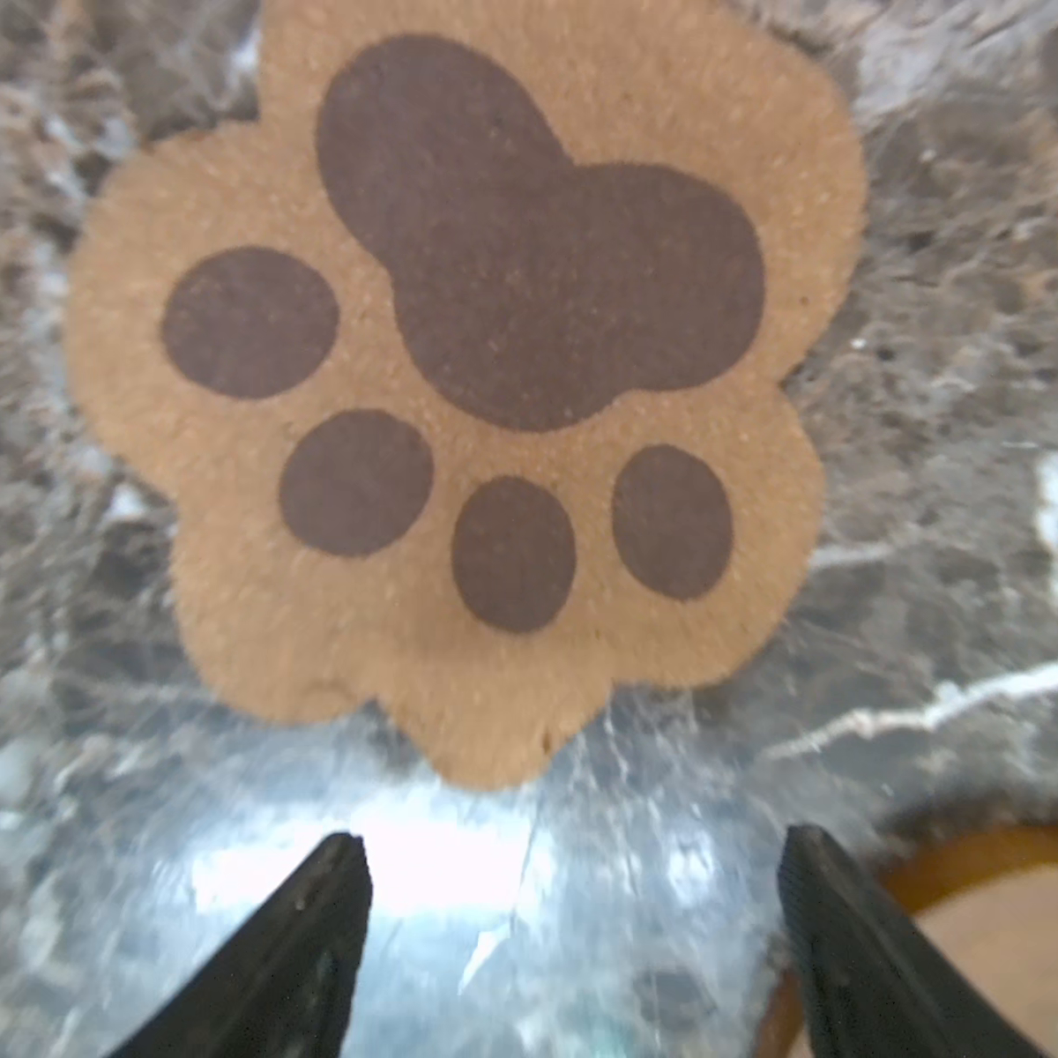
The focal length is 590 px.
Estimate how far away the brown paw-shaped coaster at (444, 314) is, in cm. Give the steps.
True size ≈ 10.5 cm
Opposite edges: (75, 393), (780, 393)
Size in the image = 780 − 75 = 705 px
Depth = focal length × true size / size in the image = 590 × 10.5 / 705 = 8.8 cm
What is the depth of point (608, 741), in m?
0.11
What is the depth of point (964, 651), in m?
0.11
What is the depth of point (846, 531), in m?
0.11
